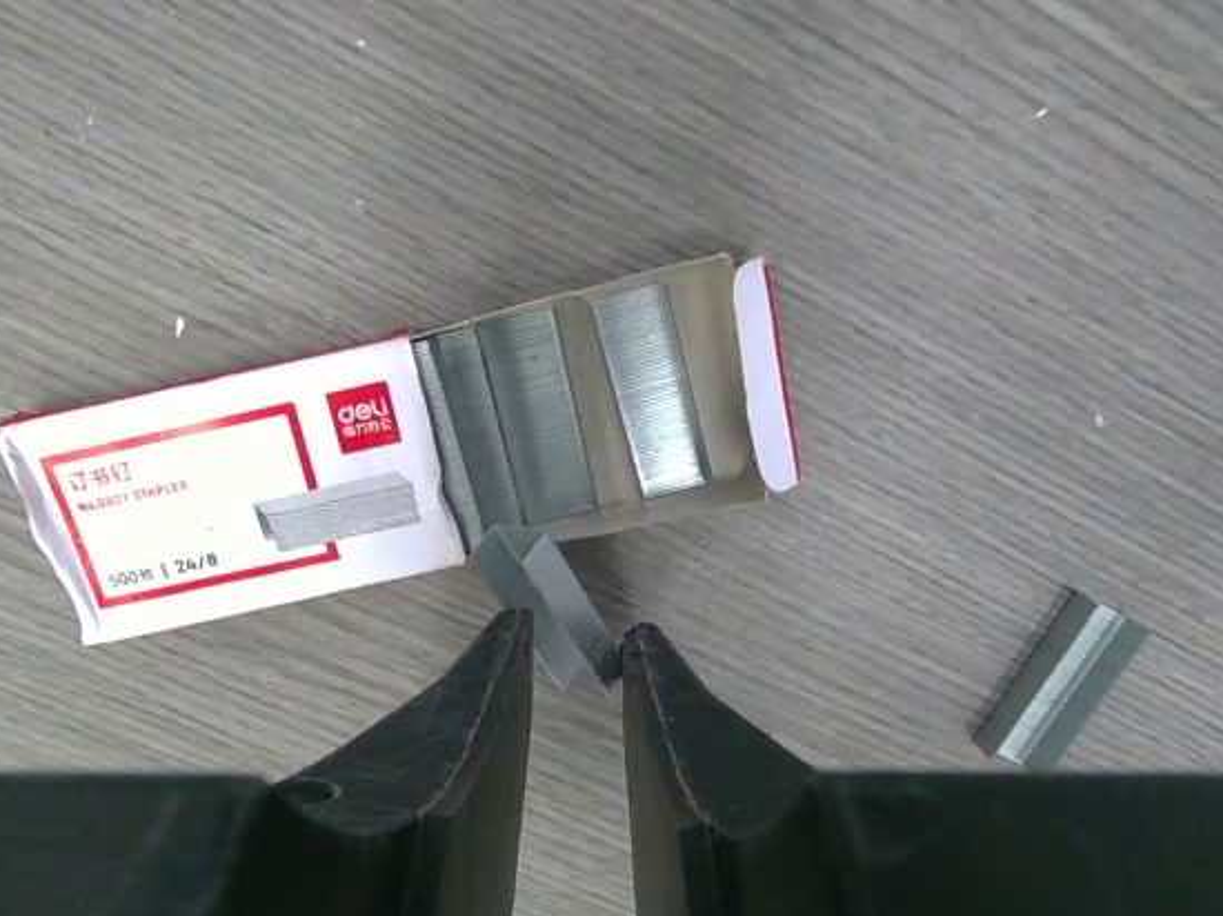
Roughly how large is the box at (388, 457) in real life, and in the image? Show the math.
True size ≈ 12.4 cm
Edges: (37, 538), (783, 368)
Apparent size = √((783 − 37)² + (538 − 368)²) = 765 px
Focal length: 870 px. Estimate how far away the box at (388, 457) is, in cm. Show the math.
Distance from the camera = focal length × true size / apparent size = 870 × 12.4 / 765 = 14.1 cm
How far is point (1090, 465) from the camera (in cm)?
15.7
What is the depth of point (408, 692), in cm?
16.4
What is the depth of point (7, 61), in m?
0.13
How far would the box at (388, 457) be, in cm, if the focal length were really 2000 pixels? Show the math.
Distance from the camera = focal length × true size / apparent size = 2000 × 12.4 / 765 = 32.4 cm
